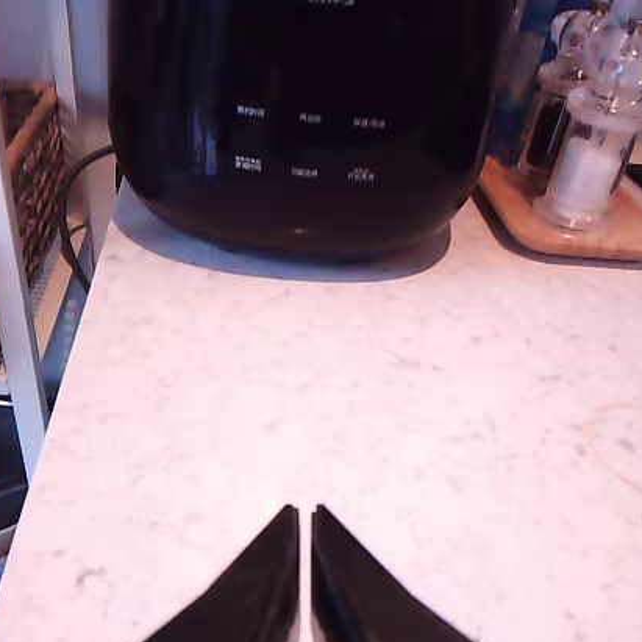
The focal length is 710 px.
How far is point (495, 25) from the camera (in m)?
0.37
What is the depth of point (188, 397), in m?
0.34
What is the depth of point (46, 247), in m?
0.59
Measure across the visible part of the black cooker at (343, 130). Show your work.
Physical size ≈ 21.6 cm
Edges: (111, 130), (486, 130)
Size in the image = 486 - 111 = 375 px
